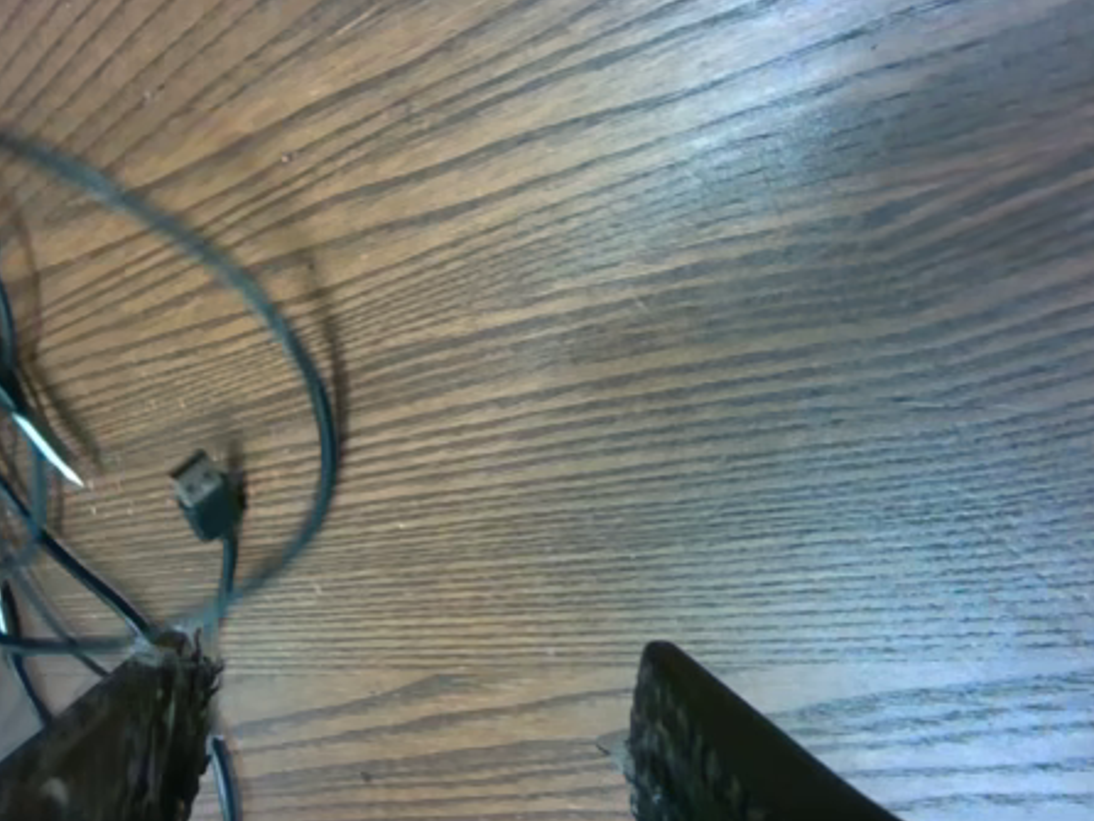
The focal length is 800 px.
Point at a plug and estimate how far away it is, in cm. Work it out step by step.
Pixel: (202, 486)
Edge pixels: (186, 461), (230, 534)
Size in the image = √((230 - 186)² + (534 - 461)²) = 85 px
True size ≈ 2.6 cm
Distance from the camera = focal length · true size / size in the image = 800 · 2.6 / 85 = 24.5 cm
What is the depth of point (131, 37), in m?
0.21
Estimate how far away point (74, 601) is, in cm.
31.0
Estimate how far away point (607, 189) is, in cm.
16.0
